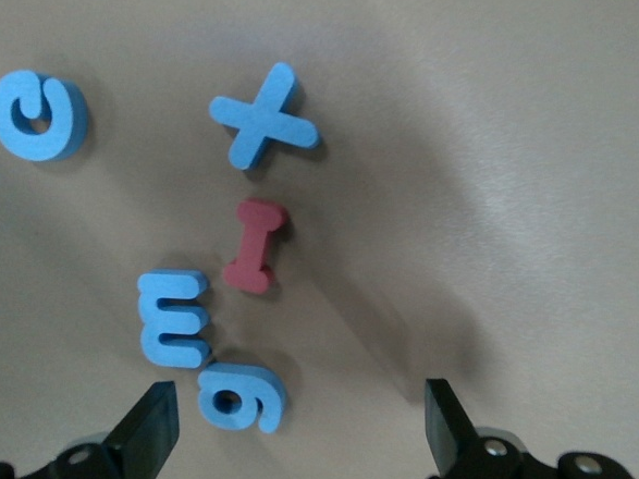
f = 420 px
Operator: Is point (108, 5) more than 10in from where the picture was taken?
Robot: no
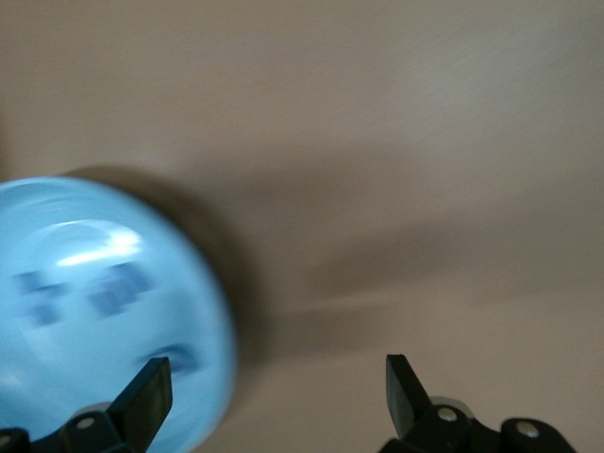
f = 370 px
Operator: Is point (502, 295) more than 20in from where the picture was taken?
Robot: no
